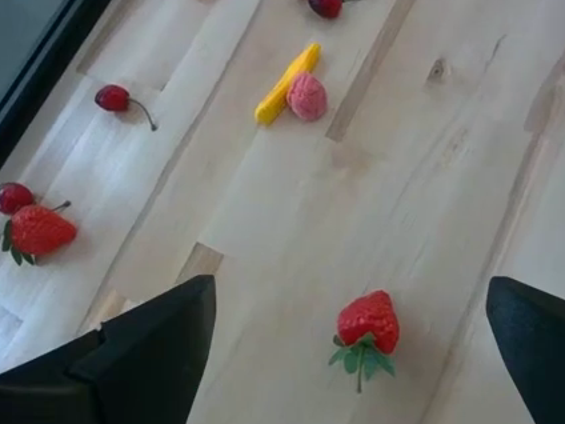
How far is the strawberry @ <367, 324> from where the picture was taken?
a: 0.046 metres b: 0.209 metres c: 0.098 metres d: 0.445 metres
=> b
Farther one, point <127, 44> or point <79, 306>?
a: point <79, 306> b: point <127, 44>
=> b
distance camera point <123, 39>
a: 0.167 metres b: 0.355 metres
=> b
